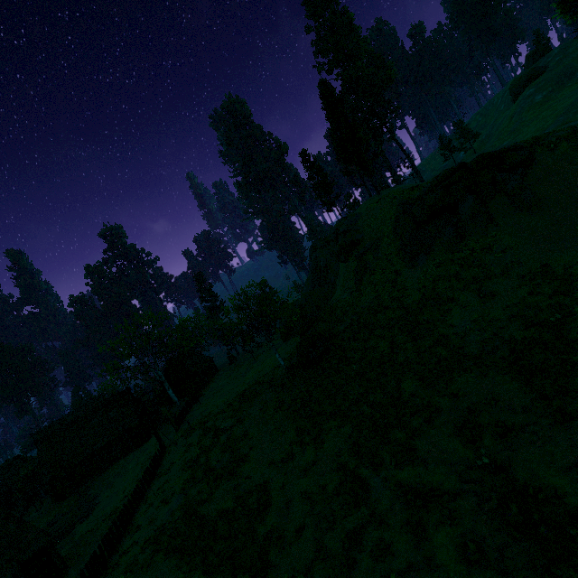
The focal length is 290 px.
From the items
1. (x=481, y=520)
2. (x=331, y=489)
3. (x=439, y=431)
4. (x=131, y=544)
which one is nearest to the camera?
(x=481, y=520)

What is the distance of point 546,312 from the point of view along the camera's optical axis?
581 inches

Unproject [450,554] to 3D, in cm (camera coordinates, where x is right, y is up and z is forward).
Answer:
(499, -823, 894)

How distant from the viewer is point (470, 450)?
11500 mm

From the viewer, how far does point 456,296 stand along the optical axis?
2092 cm

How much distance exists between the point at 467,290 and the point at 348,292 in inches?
662

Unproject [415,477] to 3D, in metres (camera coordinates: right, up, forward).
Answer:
(5.21, -7.74, 11.88)

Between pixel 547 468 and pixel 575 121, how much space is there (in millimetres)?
34669

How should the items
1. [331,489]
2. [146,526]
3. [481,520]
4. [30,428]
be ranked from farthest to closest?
[30,428], [146,526], [331,489], [481,520]

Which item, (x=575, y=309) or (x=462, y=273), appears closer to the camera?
(x=575, y=309)

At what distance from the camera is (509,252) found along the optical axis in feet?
64.8

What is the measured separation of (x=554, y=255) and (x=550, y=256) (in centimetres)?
17

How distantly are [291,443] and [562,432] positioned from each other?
14.6 meters

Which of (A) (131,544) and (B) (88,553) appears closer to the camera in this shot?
(A) (131,544)

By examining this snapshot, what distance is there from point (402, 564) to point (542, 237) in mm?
20684

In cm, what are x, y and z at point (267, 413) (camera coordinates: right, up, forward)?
(-189, -1105, 2572)

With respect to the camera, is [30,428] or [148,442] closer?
[148,442]

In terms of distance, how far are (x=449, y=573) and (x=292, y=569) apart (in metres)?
6.44

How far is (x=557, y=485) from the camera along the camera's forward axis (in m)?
8.95

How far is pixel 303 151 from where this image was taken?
53.8 metres

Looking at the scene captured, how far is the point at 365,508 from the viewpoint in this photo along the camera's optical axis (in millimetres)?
12156

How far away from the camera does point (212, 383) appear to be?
55.7 metres

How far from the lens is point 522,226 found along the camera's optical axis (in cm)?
2058
